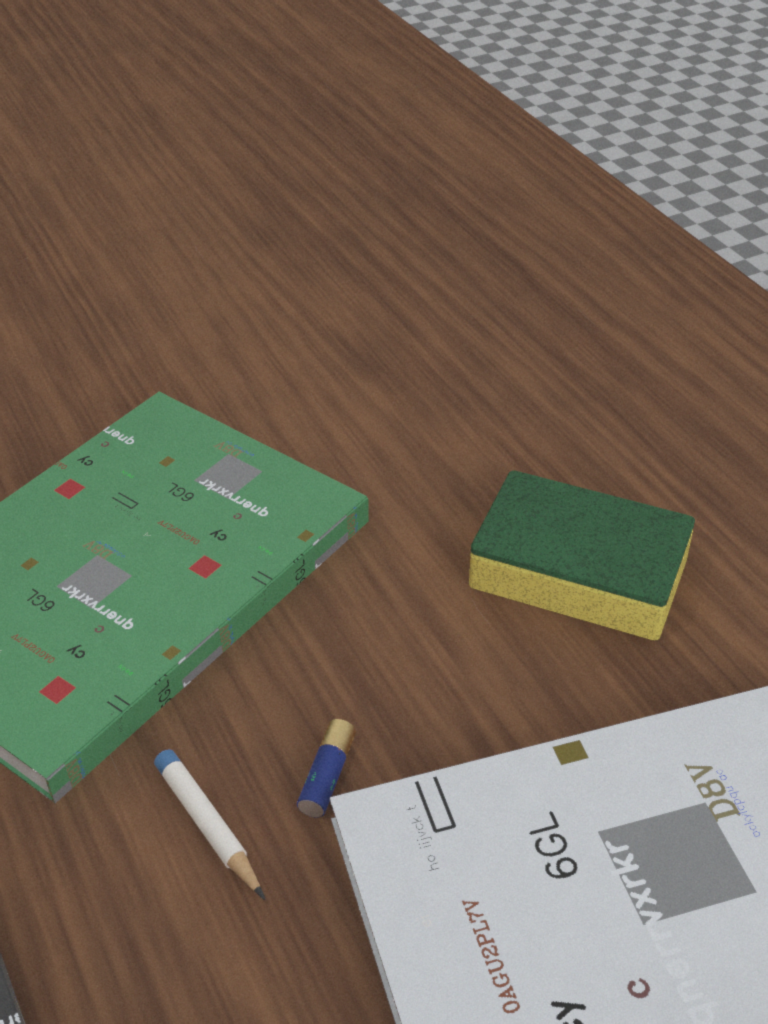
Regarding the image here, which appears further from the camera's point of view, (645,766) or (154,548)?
(154,548)

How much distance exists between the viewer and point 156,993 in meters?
0.557

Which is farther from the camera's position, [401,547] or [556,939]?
[401,547]

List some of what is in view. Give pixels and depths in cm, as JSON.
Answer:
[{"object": "battery", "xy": [326, 768], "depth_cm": 62.6}, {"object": "book", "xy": [144, 576], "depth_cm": 71.4}]

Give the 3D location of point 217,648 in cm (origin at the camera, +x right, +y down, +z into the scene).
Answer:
(-8.9, 7.3, 69.3)

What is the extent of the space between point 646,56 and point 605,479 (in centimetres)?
285.1

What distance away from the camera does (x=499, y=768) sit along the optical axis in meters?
0.619

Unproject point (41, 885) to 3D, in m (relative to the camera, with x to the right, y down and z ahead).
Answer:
(-0.158, 0.172, 0.596)

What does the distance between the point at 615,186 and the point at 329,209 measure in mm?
237

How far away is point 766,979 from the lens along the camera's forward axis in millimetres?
540

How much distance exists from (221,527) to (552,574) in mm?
191

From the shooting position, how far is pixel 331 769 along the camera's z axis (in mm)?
626

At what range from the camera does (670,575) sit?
69.2 centimetres

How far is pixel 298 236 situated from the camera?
101.4cm

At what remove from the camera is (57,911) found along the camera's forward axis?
58.6 cm

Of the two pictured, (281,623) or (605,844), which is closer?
(605,844)

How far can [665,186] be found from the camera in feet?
9.352

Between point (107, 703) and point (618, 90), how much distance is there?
113.69 inches
